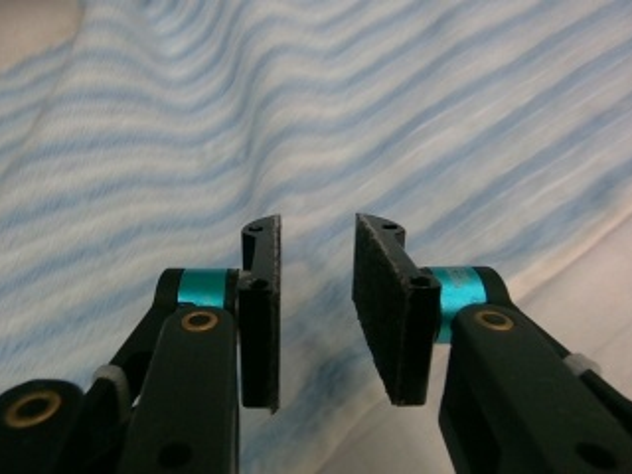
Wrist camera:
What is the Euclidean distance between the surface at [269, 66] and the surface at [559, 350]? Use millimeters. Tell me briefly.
Somewhere around 159 millimeters.
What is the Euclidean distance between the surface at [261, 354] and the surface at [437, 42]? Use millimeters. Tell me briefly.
Somewhere around 155 millimeters.
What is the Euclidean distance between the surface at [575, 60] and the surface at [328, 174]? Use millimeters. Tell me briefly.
Somewhere around 103 millimeters.
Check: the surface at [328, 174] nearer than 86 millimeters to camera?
No.
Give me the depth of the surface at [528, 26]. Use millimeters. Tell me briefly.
The depth is 181 millimeters.
